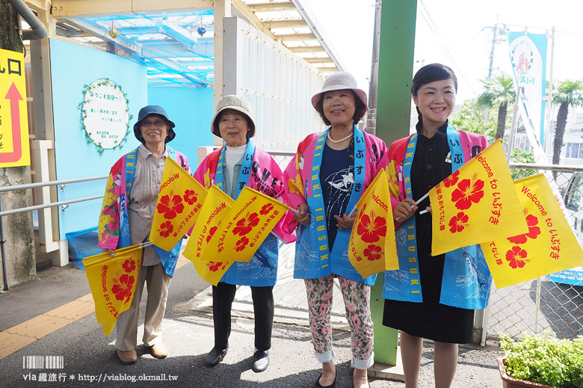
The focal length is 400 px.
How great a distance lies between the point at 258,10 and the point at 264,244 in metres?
3.87

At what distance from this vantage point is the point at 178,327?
11.5ft

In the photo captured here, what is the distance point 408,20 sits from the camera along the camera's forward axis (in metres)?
2.53

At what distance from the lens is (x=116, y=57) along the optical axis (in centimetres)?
573

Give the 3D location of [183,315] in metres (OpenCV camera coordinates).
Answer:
(-1.00, 1.12, 3.75)

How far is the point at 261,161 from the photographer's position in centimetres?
272

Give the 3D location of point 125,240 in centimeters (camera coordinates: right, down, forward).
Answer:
(-113, 32, 278)

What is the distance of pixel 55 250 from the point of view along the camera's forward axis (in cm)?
516

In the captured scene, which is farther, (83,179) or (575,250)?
(83,179)

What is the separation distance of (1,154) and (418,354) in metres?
4.28

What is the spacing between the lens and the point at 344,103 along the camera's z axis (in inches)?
92.7

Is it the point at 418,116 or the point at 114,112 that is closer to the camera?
the point at 418,116

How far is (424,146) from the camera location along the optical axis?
2.14 metres

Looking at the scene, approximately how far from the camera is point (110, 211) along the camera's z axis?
278 centimetres

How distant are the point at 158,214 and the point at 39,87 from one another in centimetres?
344

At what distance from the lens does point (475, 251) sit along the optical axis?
204cm

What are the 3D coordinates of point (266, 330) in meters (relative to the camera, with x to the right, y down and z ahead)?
(-0.18, 0.97, 2.86)

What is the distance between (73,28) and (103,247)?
4.18 metres

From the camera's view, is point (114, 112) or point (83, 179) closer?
point (83, 179)

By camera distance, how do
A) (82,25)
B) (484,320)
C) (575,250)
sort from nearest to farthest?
(575,250)
(484,320)
(82,25)

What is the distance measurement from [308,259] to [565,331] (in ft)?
10.3

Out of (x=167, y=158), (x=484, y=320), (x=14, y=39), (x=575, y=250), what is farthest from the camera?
(x=14, y=39)

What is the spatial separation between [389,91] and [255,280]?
1.53m
